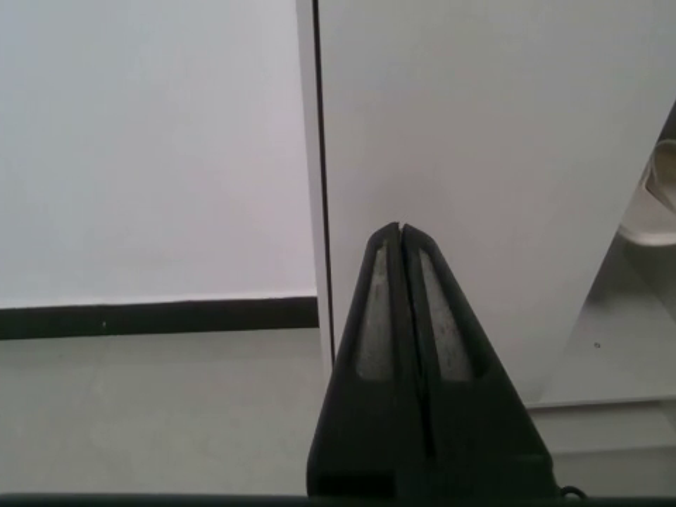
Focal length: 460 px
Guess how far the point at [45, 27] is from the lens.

0.543 meters

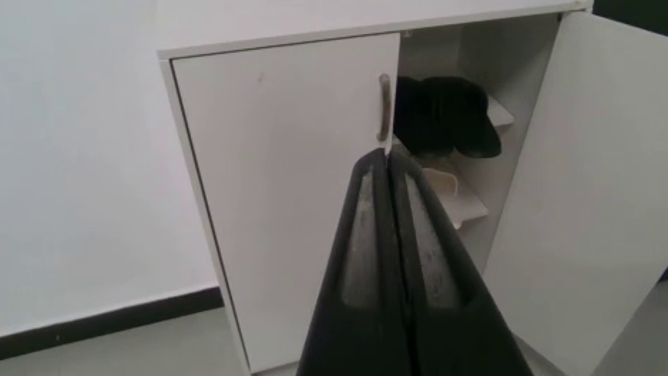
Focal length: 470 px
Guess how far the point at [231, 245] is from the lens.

0.641 meters

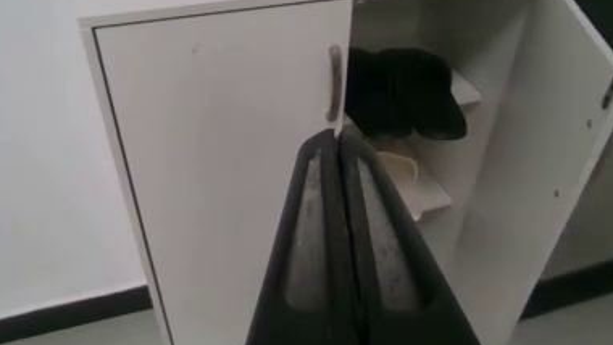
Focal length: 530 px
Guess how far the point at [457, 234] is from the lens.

0.930 meters

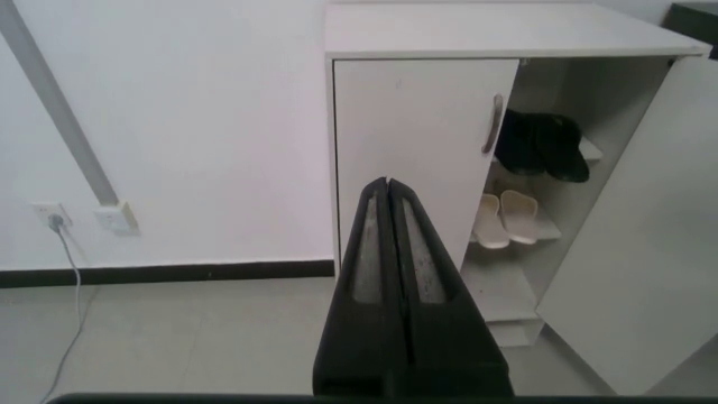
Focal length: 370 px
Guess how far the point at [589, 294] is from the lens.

0.771 meters

